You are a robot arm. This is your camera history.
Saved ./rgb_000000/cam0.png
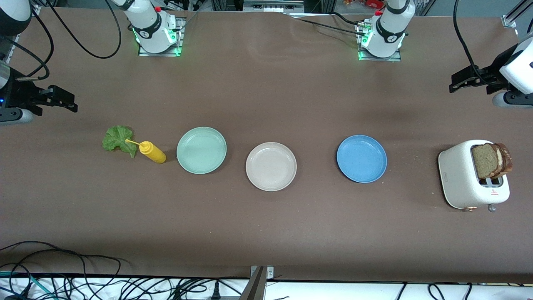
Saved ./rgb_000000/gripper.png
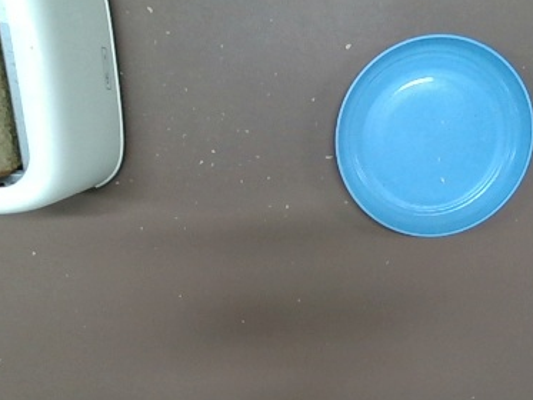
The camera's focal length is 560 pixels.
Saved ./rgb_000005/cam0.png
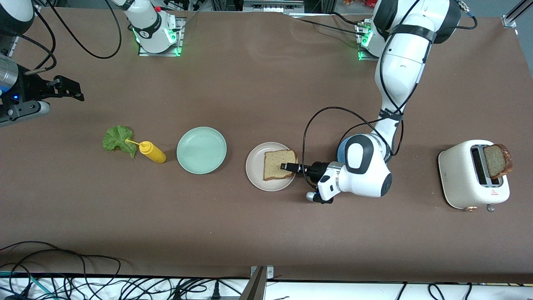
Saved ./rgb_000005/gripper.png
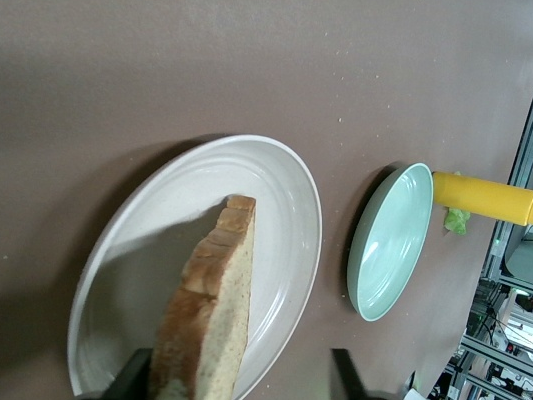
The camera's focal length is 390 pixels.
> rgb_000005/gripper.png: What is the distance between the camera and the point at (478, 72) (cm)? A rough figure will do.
64 cm.
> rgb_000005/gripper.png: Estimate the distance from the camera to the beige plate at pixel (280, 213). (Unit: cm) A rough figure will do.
Roughly 30 cm.
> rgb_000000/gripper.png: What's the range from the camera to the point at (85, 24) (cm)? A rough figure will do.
It's 50 cm away.
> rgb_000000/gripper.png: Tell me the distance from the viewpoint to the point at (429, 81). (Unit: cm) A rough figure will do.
Close to 55 cm.
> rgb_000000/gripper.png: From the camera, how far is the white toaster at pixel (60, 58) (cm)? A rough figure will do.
45 cm from the camera.
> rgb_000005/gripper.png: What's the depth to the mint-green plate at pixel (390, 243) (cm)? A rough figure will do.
Approximately 51 cm.
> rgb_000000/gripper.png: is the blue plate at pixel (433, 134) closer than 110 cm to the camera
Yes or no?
Yes
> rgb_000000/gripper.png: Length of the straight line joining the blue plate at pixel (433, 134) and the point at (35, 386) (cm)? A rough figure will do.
I get 54 cm.
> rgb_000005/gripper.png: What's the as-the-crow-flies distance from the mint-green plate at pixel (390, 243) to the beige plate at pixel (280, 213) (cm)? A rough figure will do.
I'd say 27 cm.
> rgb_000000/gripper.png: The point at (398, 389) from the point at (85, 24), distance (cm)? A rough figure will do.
That's roughly 50 cm.
